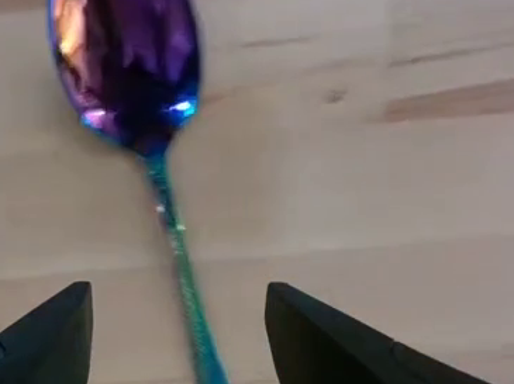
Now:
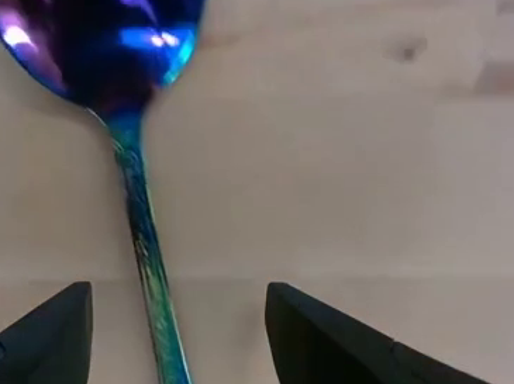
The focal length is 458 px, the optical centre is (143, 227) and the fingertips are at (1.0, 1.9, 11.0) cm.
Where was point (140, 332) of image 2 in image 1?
[172, 305]
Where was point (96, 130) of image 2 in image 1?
[135, 164]
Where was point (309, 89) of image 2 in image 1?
[276, 125]
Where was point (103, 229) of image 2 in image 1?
[144, 231]
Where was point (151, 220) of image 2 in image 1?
[179, 222]
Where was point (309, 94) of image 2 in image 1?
[276, 128]
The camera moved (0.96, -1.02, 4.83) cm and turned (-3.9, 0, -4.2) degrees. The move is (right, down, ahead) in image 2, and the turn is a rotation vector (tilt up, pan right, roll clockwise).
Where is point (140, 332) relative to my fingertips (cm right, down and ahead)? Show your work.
Match in image 1: (172, 305)
Lens distortion: small
With the camera's turn undone = (172, 305) rotated by (3.9, 0, 4.2) degrees = (167, 275)
Shift in y = 275 - 332 = -57 px
Pixels from centre = 275 - 227 = 48 px
Depth = (focal length × move down - pixels from centre × move ahead) / shift = (458 × (-1.02) - 48 × 4.83) / (-57) = (-467.16 - 231.84) / (-57) = -699 / (-57) = 12.3 cm
Right of the camera = (x - centre x) × depth / focal length = (140 - 143) × 12.3 / 458 = -0.1 cm
Down from the camera = (y - centre y) × depth / focal length = (332 - 227) × 12.3 / 458 = 2.8 cm
Offset = (right, down, depth) - fingertips = (-0.1, 2.8, 12.3) - (1.0, 1.9, 11.0) = (-1.1, 0.9, 1.3) cm
Would closing now pinch that exact spot? maybe
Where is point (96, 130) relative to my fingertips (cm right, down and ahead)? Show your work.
Match in image 1: (135, 164)
Lens distortion: small
With the camera's turn undone = (135, 164) rotated by (3.9, 0, 4.2) degrees = (141, 131)
Shift in x = 141 - 96 = 45 px
Pixels from centre = 141 - 143 = -2 px
Depth = (focal length × move right - pixels from centre × move ahead) / shift = (458 × 0.96 - (-2) × 4.83) / 45 = (439.68 - (-9.66)) / 45 = 449.34 / 45 = 10.0 cm
Right of the camera = (x - centre x) × depth / focal length = (96 - 143) × 10.0 / 458 = -1.0 cm
Down from the camera = (y - centre y) × depth / focal length = (130 - 227) × 10.0 / 458 = -2.1 cm
Offset = (right, down, depth) - fingertips = (-1.0, -2.1, 10.0) - (1.0, 1.9, 11.0) = (-2.0, -4.0, -1.0) cm
Would closing now pinch that exact spot? no
